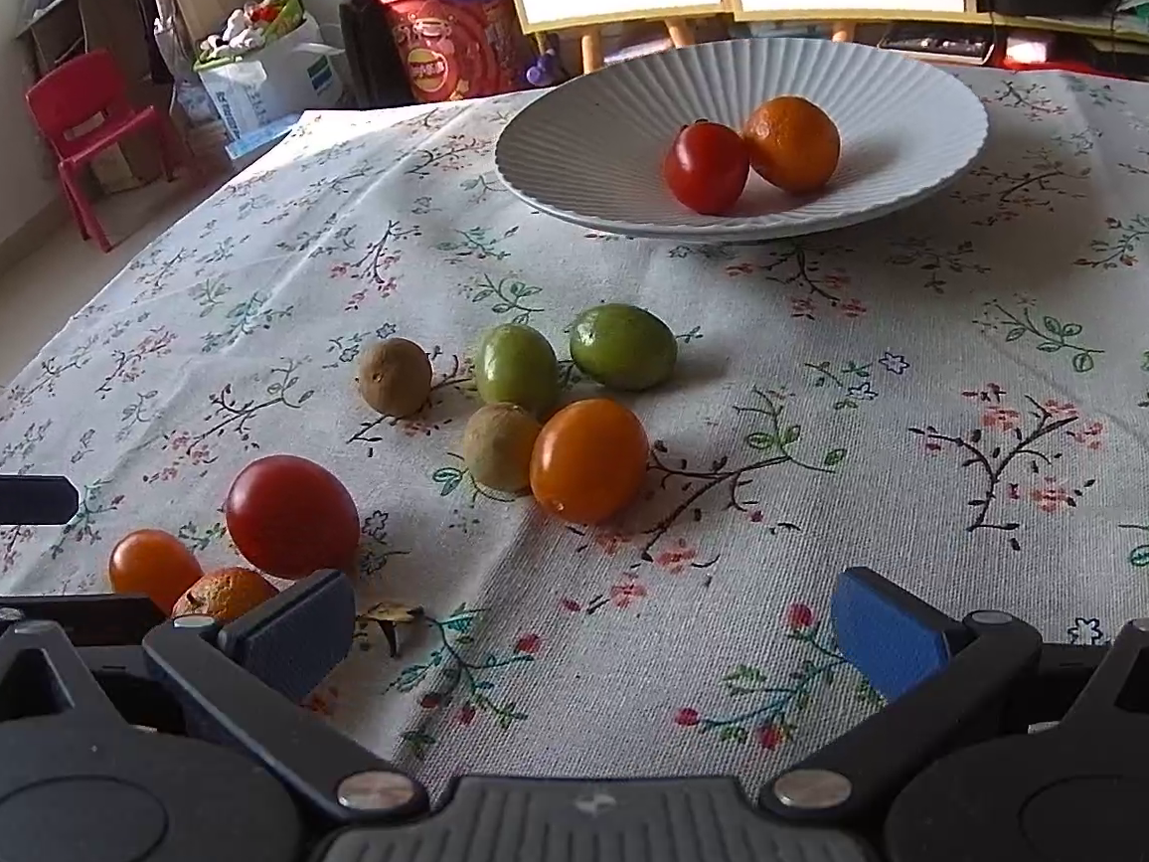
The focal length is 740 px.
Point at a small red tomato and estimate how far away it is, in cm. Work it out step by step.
Position in the image: (706, 164)
Endpoints: (670, 148), (744, 185)
Size in pixels = sqrt((744 - 670)^2 + (185 - 148)^2) = 83 px
True size: about 3.2 cm
Depth = focal length * true size / size in pixels = 740 * 3.2 / 83 = 28.5 cm
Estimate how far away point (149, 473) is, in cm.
26.2
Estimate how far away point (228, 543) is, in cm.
22.2
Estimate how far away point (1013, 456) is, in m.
0.172
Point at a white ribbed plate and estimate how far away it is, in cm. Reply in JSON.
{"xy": [584, 150], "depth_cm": 31.7}
